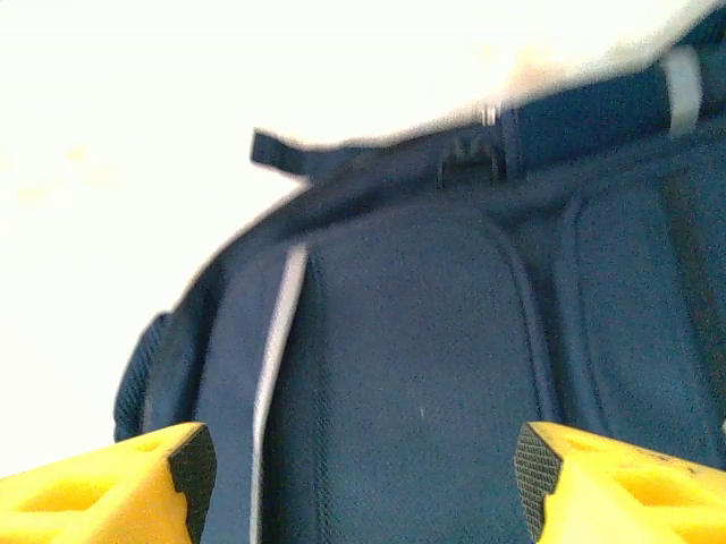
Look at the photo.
Question: Along the tool's pointing axis, how far past the tip is the grey-white trim strip @ (682,67)?
(A) 22.4 cm (B) 14.7 cm
Answer: (B) 14.7 cm

Question: Report the grey-white trim strip @ (682,67)'s offset above or below the gripper's aim line in the tool frame.
(A) down 7.1 cm (B) up 7.1 cm
Answer: (B) up 7.1 cm

Question: Compute the lateral displacement of the grey-white trim strip @ (682,67) from the center of the fingertips.
(A) left 14.1 cm (B) right 14.1 cm
Answer: (B) right 14.1 cm

